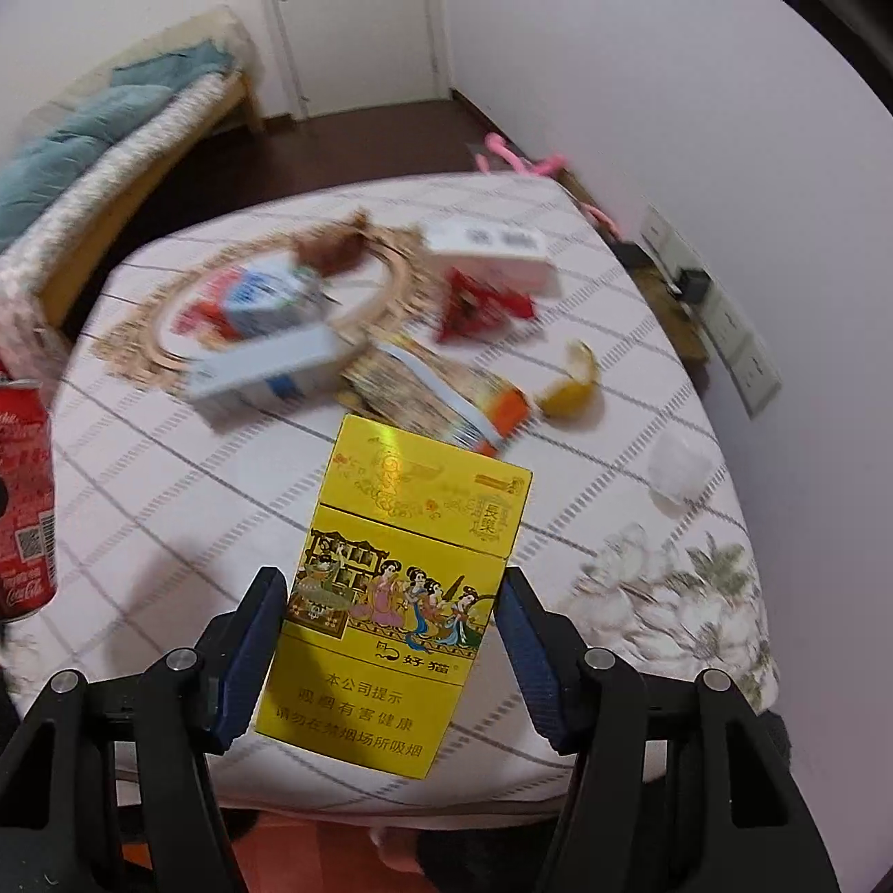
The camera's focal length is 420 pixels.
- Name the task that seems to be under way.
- Picking up or placing a cigarette pack, perhaps while tidying the table
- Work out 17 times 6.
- 102
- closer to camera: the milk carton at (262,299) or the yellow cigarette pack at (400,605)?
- In the depth comparison of the milk carton at (262,299) and the yellow cigarette pack at (400,605), the closer one is the yellow cigarette pack.
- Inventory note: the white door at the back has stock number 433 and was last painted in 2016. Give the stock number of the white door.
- 433
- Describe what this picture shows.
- A black two-fingered gripper is at a yellow cigarette pack over a cloth-covered table scattered with boxes, wrappers and other small items, with a bed and a door in the background.
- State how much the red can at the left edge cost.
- The photo can't show what the can cost.
